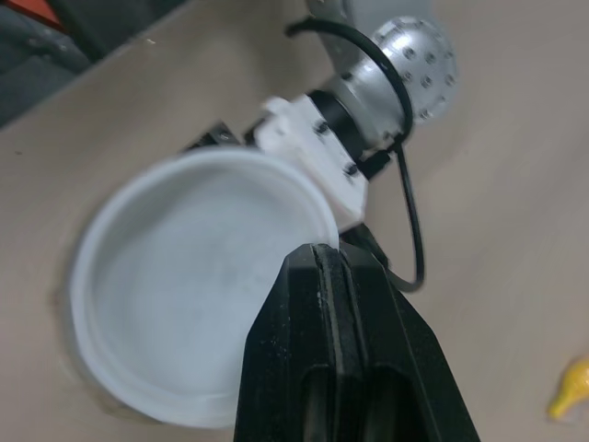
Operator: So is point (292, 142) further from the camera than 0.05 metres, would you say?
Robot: Yes
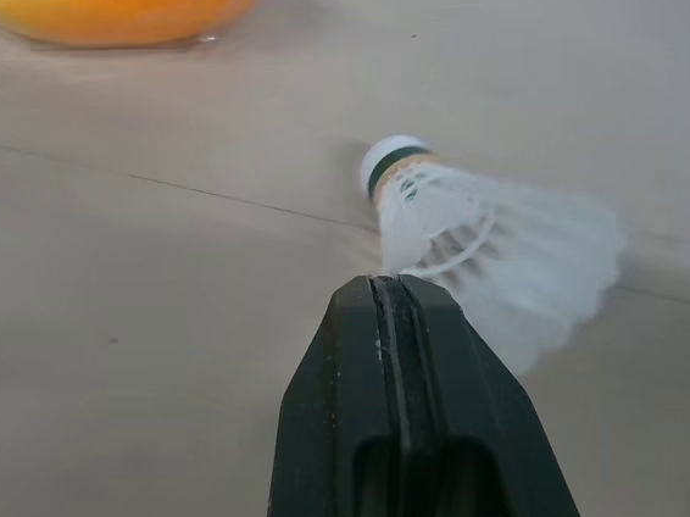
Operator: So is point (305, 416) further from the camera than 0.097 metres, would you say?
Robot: No
